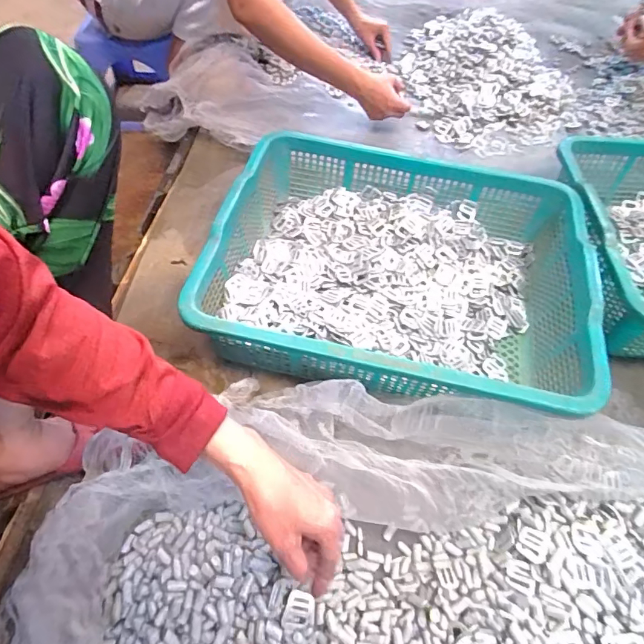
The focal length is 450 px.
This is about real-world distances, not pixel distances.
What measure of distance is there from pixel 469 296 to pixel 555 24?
49.17 inches

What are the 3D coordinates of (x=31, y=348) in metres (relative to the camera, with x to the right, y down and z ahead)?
(-0.192, 0.018, 0.296)

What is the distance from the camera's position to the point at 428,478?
17.52 inches

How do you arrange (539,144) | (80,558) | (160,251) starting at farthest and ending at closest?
(539,144), (160,251), (80,558)

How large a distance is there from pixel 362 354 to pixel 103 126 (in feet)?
1.029

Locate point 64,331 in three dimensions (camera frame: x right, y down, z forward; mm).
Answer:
(-175, 7, 304)

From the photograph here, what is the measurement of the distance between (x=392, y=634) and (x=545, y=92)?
1.091 metres

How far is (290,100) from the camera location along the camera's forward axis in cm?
93.0

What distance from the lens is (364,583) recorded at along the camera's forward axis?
458 millimetres

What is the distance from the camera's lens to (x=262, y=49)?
3.292ft

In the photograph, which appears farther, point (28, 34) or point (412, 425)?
point (412, 425)

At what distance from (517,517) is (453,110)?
0.846 metres

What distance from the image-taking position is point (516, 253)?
73.4 cm

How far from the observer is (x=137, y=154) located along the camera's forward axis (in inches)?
42.42

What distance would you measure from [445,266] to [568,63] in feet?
3.332

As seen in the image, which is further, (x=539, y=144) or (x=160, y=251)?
(x=539, y=144)

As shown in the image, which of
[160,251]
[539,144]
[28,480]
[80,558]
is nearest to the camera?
[80,558]

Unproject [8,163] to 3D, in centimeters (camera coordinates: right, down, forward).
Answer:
(-22.1, -11.1, 31.6)

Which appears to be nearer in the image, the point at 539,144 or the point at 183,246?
the point at 183,246

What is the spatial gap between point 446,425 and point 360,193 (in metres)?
0.423

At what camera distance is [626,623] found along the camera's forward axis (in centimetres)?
39.3

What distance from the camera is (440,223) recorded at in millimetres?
699

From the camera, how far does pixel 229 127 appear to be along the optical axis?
84.1 centimetres
